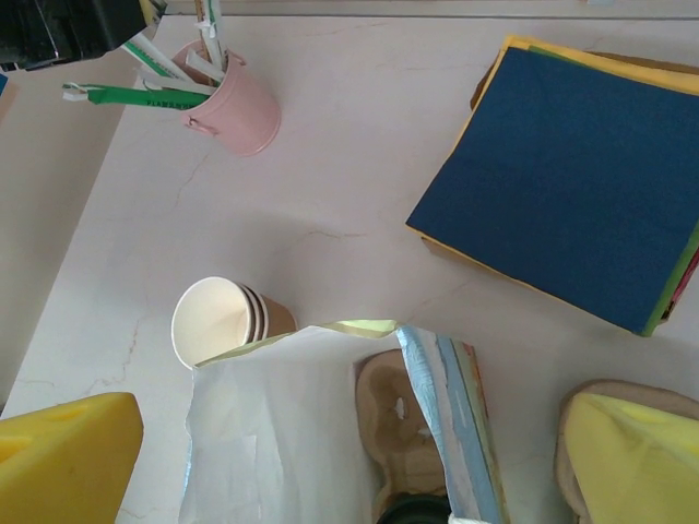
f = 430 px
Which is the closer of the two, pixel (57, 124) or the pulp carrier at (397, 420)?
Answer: pulp carrier at (397, 420)
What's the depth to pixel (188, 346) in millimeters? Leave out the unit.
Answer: 414
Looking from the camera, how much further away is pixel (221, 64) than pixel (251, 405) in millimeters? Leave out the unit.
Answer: 212
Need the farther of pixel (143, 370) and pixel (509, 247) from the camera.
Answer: pixel (143, 370)
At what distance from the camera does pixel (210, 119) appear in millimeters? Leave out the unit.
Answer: 486
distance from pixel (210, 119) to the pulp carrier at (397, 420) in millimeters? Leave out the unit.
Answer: 384
